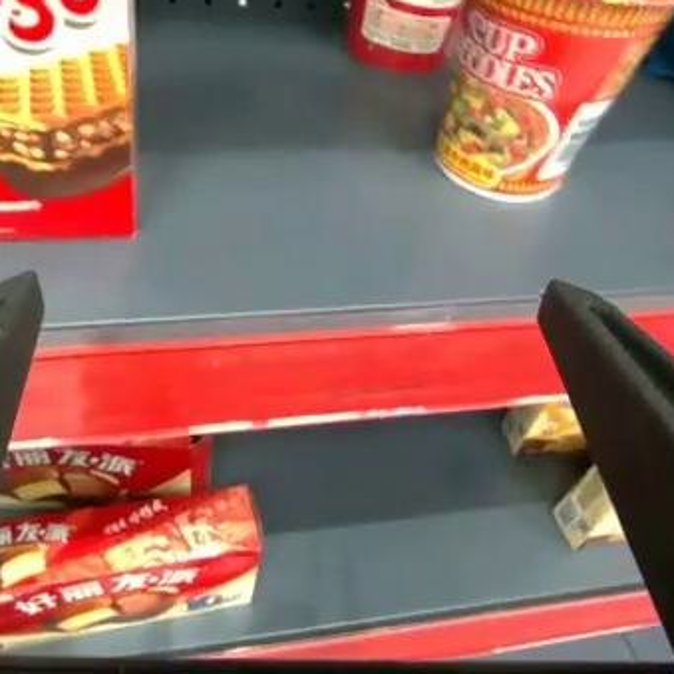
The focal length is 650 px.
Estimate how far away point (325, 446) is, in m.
0.765
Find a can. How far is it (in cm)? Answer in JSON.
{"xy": [563, 16], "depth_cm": 26.6}
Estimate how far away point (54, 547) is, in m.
0.534
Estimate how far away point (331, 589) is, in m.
0.667
